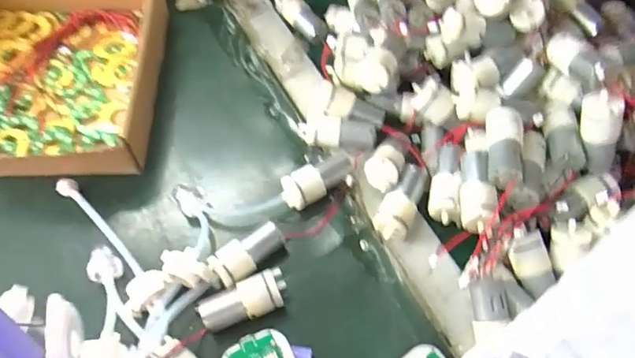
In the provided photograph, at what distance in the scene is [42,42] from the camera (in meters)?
0.525

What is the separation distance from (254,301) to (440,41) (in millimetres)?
275

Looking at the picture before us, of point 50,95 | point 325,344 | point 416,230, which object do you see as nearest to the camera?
point 325,344

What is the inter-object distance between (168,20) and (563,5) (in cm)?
40.5

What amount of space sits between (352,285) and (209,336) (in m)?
0.116

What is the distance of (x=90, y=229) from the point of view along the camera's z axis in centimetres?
43.7

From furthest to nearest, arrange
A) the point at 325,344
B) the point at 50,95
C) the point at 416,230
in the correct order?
the point at 50,95 > the point at 416,230 > the point at 325,344

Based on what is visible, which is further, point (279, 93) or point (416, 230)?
point (279, 93)

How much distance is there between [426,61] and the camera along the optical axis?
493 mm

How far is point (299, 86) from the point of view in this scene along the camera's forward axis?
50.4cm

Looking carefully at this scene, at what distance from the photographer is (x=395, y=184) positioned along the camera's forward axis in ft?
1.397

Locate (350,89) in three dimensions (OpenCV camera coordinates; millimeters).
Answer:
(30, -82, 480)

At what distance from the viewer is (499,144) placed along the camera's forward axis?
1.307 feet

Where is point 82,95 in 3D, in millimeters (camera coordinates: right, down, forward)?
(-224, -80, 498)

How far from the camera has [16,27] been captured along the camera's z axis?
1.735 feet

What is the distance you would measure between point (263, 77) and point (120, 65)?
0.467ft

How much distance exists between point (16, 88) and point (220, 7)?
0.217 m

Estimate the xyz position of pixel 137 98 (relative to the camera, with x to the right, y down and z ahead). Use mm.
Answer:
(-202, -90, 586)

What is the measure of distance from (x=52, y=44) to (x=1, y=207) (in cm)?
17.4

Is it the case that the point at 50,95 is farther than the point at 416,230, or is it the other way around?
the point at 50,95

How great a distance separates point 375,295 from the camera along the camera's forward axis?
40.7 cm

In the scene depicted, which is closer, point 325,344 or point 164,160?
point 325,344

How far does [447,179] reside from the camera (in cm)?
41.8
